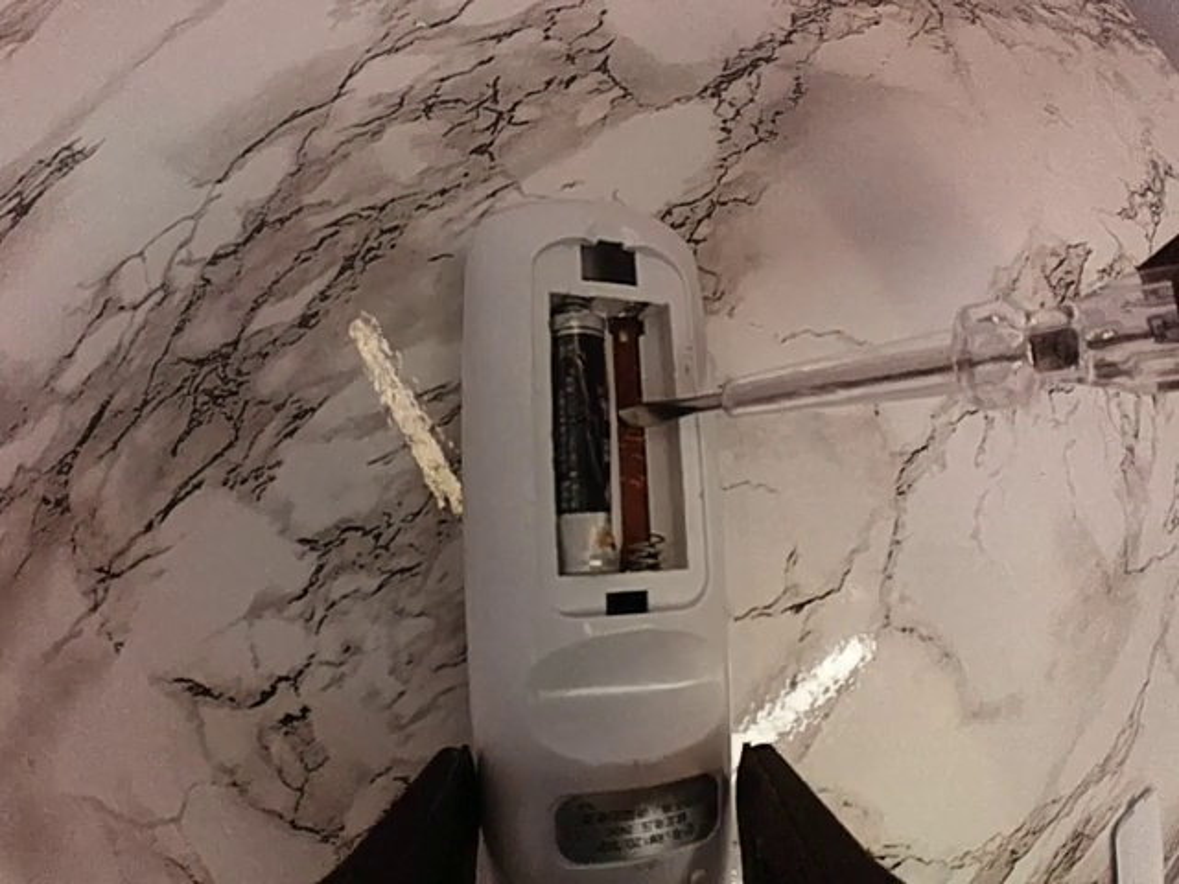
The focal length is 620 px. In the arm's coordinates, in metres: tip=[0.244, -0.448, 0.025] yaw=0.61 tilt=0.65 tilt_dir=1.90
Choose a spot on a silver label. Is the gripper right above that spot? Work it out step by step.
Silver label: at (632, 824)
Spot straight below the gripper: (607, 778)
Gap right in the image ≈ 0.001 m
Gap up in the image ≈ -0.006 m
Image right, in the arm's axes = (cos(yaw), sin(yaw)) = (cos(0.61), sin(0.61)) = (0.820, 0.573)
Image up, in the arm's axes = (-sin(yaw), cos(yaw)) = (-0.573, 0.820)
Move = gap right × image right + gap up × image up = 0.001 × (0.820, 0.573) + (-0.006) × (-0.573, 0.820) = (0.004, -0.004) m
Target = tip + move = (0.244, -0.448) + (0.004, -0.004) = (0.248, -0.452) m
Length of the move = √(0.004² + (-0.004)²) = 0.006 m
Lined up (within 0.02 m)? 0.006 < 0.02, so yes
